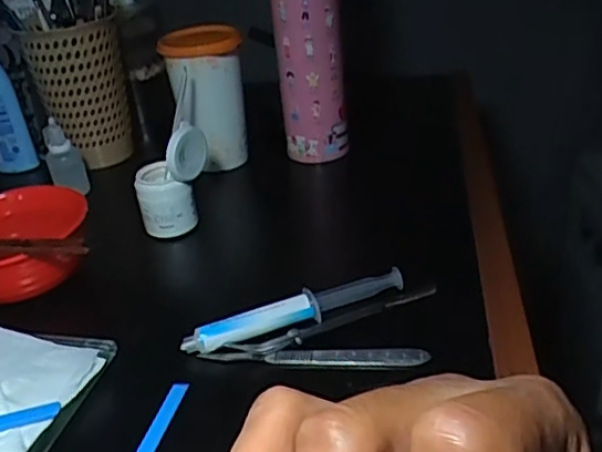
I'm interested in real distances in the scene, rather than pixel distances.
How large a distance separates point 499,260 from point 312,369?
15.1 cm

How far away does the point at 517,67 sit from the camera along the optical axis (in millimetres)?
880

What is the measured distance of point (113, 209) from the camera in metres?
0.641

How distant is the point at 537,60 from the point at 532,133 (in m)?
0.211

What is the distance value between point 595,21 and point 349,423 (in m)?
0.798

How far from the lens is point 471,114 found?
102.3cm

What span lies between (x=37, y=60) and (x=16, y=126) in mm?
80

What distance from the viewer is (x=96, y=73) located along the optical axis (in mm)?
616

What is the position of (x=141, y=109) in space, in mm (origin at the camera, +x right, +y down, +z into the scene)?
(-177, -130, 724)

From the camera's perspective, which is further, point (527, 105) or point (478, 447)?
point (527, 105)

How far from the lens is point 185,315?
0.625 meters

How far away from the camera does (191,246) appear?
2.050ft

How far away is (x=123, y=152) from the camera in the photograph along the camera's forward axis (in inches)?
26.64

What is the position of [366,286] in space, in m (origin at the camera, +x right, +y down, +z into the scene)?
(0.044, 0.040, 0.430)

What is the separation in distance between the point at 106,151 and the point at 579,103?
73.4cm

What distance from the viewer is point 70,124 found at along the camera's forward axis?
63.4 cm

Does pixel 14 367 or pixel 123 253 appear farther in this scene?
pixel 123 253

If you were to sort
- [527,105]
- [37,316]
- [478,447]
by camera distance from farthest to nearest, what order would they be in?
[527,105] → [37,316] → [478,447]

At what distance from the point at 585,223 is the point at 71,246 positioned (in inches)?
39.23

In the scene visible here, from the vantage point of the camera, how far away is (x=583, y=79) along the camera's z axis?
0.944m

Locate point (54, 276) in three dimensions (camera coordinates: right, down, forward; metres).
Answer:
(-0.173, 0.035, 0.466)

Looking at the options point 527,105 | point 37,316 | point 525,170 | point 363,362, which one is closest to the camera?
point 363,362

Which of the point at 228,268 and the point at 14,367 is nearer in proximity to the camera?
the point at 14,367
